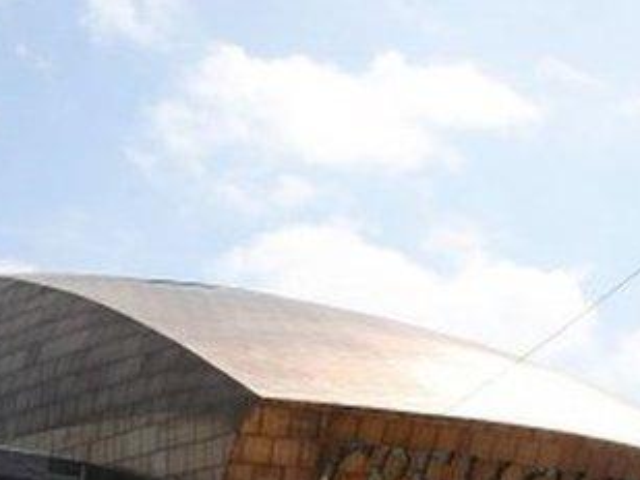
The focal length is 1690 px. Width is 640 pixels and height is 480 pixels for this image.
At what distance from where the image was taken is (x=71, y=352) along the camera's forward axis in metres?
54.8

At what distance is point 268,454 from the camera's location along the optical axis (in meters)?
45.6

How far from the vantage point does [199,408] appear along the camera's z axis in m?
47.5

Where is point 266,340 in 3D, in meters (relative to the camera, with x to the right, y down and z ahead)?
(-1.68, 3.14, 52.70)

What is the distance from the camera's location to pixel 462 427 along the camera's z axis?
1823 inches

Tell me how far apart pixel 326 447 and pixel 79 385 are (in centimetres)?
1167

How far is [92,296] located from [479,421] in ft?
50.1

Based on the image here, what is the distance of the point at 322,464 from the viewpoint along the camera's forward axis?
150 feet

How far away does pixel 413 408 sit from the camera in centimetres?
4654

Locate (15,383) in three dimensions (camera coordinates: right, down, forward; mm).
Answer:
(-10272, 4874, 57195)

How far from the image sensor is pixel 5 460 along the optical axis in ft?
168

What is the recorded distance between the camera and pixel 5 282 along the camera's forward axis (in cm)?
6003

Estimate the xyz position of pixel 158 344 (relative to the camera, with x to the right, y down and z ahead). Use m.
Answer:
(-4.83, 3.14, 50.68)

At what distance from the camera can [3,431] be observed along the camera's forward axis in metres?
57.2
